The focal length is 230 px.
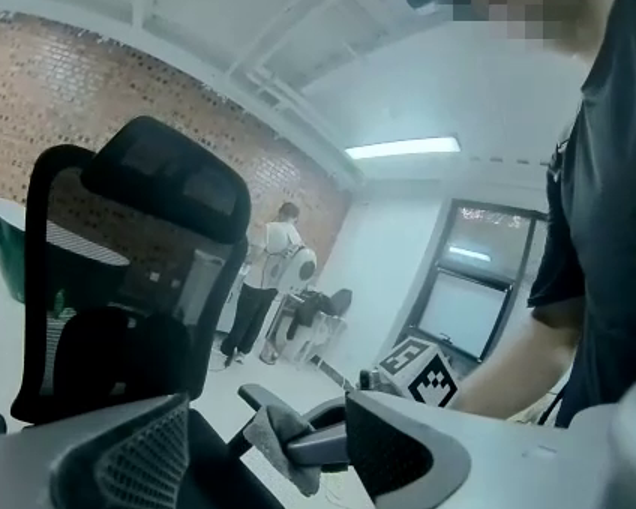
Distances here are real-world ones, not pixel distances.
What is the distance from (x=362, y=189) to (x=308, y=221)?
103.8 centimetres

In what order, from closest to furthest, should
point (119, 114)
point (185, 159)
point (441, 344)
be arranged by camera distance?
point (185, 159)
point (119, 114)
point (441, 344)

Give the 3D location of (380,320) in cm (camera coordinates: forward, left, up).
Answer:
(258.3, -73.8, -74.8)

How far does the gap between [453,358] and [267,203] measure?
2.74 meters

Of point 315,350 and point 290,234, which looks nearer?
point 290,234

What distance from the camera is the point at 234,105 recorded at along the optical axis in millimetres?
2235

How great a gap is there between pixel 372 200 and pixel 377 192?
0.417 feet

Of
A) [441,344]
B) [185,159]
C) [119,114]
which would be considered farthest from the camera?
[441,344]

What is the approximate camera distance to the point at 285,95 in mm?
2185

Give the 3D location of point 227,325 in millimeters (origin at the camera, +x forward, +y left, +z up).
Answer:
(2093, 910, -711)

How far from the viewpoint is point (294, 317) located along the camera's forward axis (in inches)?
101.69

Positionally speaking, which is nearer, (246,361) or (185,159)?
(185,159)

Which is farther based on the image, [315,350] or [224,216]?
[315,350]

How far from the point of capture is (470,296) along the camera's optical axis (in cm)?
237.1

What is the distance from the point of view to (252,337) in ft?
6.65

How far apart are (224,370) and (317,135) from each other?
2.90 meters

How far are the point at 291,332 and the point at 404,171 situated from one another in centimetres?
252.7

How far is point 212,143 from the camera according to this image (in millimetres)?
2154

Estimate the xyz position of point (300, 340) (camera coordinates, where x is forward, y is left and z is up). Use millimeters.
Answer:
(2542, 182, -1002)

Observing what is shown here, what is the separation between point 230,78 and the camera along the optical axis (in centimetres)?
202.0

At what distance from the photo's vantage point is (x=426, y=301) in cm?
269.5

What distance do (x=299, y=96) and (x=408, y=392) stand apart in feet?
8.69

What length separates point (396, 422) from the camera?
0.248 ft
